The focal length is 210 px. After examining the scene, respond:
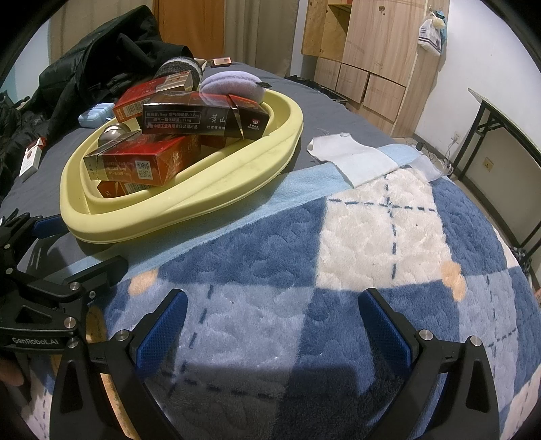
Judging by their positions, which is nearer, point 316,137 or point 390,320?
point 390,320

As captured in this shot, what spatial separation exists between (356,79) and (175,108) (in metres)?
1.92

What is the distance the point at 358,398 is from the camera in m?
0.07

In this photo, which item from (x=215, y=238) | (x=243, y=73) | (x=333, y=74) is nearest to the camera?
(x=215, y=238)

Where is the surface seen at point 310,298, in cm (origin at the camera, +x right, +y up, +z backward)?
(2.0, -3.5, -10.7)

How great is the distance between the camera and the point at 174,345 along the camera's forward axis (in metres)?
0.09

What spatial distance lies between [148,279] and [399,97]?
176.1 centimetres

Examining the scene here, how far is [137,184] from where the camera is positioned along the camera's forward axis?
0.12 meters

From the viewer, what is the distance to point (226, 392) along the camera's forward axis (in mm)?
77

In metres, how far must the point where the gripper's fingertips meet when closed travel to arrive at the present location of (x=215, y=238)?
0.05

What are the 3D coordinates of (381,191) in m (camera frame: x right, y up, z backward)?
(0.091, 0.035, -0.157)

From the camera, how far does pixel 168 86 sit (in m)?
0.16

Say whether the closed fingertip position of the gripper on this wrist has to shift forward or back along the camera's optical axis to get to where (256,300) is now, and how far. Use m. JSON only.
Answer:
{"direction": "back", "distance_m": 0.022}

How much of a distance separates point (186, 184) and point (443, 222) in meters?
0.20

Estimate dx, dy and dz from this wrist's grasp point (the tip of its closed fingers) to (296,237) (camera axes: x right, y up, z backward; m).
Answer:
(0.013, 0.033, -0.001)

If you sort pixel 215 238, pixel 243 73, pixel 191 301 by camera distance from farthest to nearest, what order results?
pixel 243 73
pixel 215 238
pixel 191 301

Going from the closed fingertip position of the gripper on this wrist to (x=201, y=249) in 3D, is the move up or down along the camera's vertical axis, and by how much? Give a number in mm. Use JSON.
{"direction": "up", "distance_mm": 26}

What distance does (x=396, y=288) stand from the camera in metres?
0.11

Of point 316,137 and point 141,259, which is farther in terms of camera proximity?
point 316,137

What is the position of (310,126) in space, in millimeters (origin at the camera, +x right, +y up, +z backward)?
(44, 126, -225)

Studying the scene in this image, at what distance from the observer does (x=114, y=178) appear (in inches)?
4.59

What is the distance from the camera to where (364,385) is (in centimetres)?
7.6

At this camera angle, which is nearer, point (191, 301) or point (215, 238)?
point (191, 301)

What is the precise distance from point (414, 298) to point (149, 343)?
138mm

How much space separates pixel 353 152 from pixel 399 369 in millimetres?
188

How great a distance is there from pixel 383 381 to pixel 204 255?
0.13 m

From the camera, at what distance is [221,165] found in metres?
0.13
